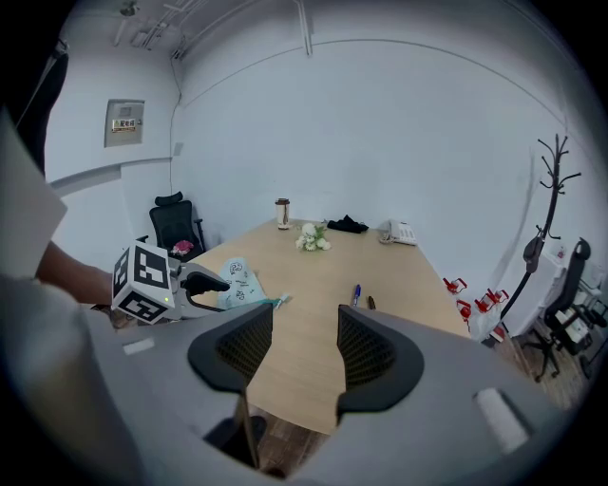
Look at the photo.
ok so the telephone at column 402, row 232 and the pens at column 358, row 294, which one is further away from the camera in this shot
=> I'd go with the telephone.
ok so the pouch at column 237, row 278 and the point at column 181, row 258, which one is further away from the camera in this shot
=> I'd go with the point at column 181, row 258.
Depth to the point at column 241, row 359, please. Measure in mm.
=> The point at column 241, row 359 sits about 63 millimetres away.
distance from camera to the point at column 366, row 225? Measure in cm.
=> It's about 93.6 centimetres away.
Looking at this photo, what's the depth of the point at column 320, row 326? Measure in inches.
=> Somewhere near 12.0 inches.
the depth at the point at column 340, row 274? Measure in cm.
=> About 48.8 centimetres.
